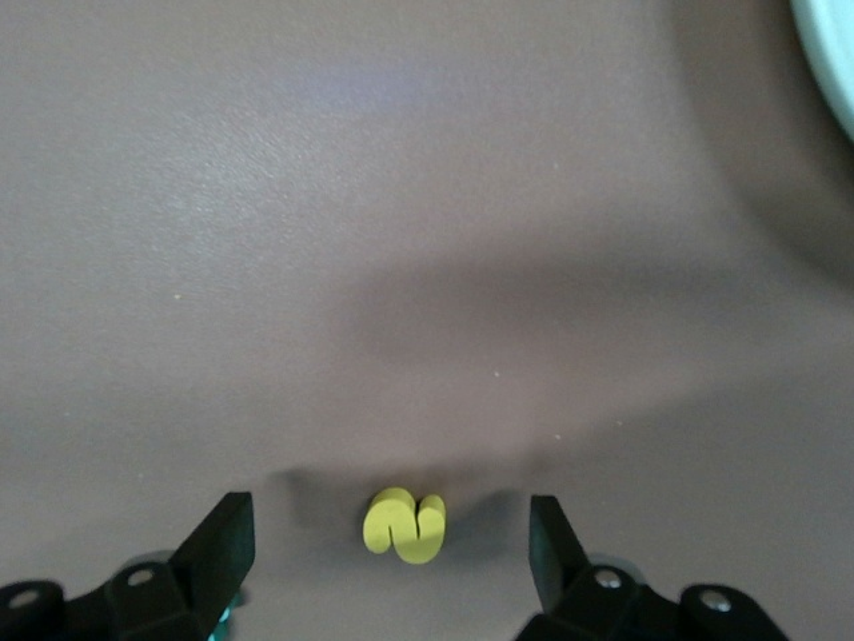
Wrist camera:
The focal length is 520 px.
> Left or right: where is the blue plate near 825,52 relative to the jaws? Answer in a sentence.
To grasp the blue plate near 825,52, the jaws have to slide right.
